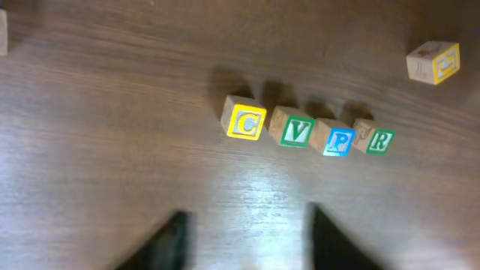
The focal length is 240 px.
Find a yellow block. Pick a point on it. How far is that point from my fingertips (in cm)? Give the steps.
Where the fingertips would meet: at (238, 221), depth ≈ 9.5 cm
Yellow block: at (434, 61), depth ≈ 23.8 cm
Ahead = object depth − fingertip depth = 23.8 − 9.5 = 14.3 cm
Right of the fingertips ≈ 19.3 cm
Down from the fingertips ≈ -10.7 cm
Straight-line distance = √(ahead² + right² + down²) = √(14.3² + 19.3² + (-10.7)²) = 26.3 cm
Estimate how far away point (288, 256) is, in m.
0.347
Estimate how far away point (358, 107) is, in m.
0.272
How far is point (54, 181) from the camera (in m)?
0.218
